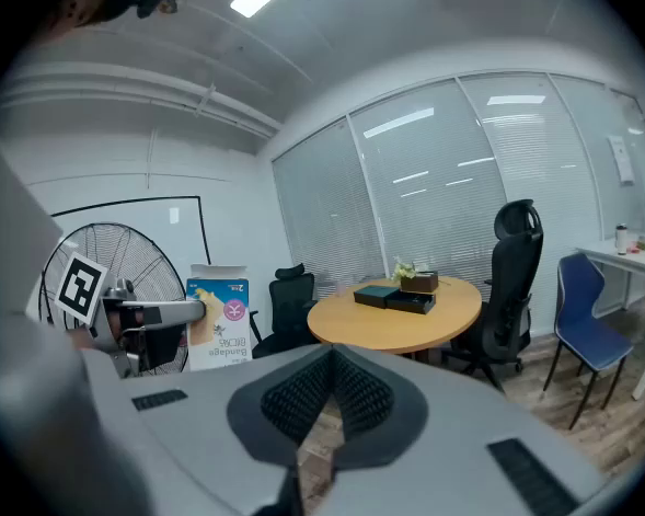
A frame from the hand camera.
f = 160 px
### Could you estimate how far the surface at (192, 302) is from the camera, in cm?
About 17.6 cm.

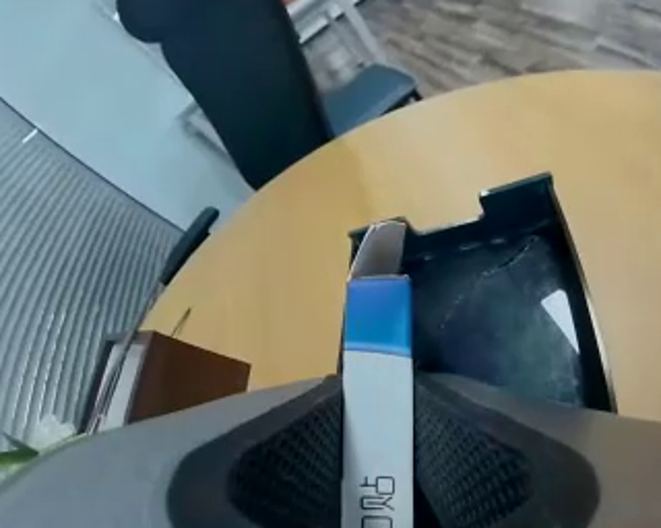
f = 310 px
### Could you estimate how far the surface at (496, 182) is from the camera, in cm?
About 21.0 cm.

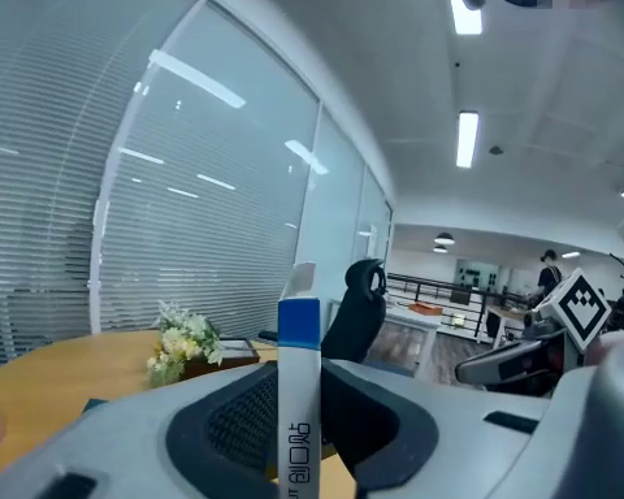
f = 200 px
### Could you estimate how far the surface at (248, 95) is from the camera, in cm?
About 88.6 cm.

